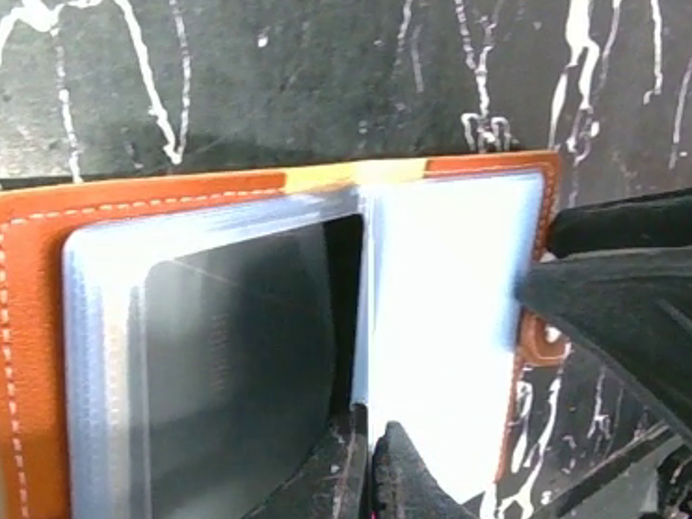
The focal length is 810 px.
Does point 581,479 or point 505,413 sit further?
point 581,479

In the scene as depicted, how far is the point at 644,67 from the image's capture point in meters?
0.26

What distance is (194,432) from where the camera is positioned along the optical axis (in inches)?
5.71

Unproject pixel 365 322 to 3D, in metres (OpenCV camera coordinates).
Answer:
(0.004, 0.014, 0.171)

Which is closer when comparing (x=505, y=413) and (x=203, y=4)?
(x=203, y=4)

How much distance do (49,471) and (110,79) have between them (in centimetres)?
6.3

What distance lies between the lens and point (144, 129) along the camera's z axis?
0.437 ft

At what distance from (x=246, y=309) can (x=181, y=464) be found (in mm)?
30

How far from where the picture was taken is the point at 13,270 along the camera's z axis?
0.385 feet

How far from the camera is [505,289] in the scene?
0.21 metres

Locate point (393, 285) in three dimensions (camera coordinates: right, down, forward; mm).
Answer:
(11, 6, 177)

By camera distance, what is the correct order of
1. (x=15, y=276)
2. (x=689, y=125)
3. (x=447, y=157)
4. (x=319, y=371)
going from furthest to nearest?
1. (x=689, y=125)
2. (x=447, y=157)
3. (x=319, y=371)
4. (x=15, y=276)

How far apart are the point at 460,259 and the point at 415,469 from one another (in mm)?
88

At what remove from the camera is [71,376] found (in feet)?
0.41

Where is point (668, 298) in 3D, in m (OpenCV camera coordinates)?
(0.078, 0.010, 0.192)

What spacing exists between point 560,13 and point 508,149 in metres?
0.04

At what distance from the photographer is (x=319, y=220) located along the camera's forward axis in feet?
0.52

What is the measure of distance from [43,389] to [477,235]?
108 millimetres

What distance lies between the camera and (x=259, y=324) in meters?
0.15

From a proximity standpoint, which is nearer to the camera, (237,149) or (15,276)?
(15,276)

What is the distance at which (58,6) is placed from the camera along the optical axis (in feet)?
0.39

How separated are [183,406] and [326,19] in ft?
0.25

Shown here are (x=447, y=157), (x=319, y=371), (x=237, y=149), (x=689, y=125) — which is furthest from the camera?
(x=689, y=125)
